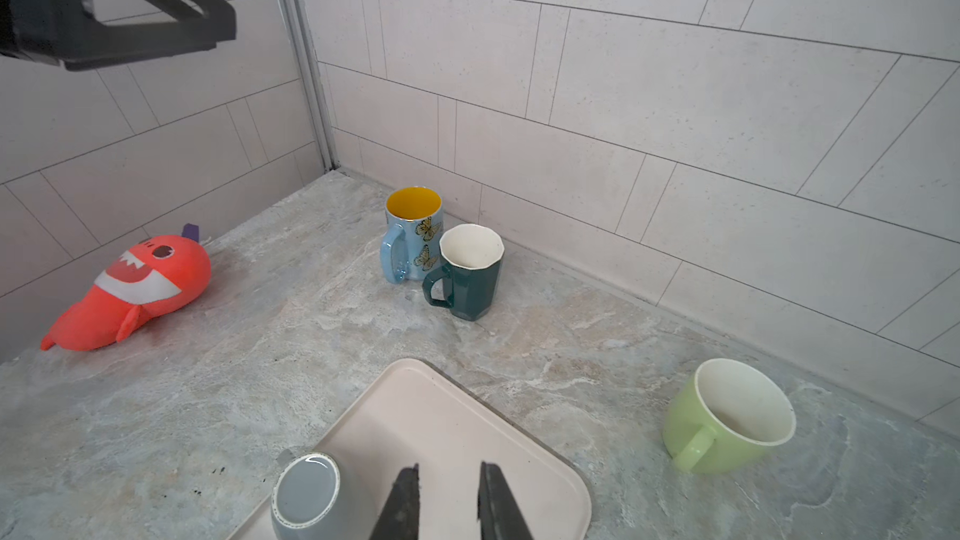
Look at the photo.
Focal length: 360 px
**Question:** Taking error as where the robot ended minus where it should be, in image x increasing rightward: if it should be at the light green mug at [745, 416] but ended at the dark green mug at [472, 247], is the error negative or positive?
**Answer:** negative

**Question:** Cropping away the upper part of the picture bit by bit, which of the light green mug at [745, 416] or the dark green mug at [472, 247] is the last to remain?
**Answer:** the light green mug

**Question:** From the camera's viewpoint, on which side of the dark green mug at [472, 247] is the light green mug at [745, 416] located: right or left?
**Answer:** right

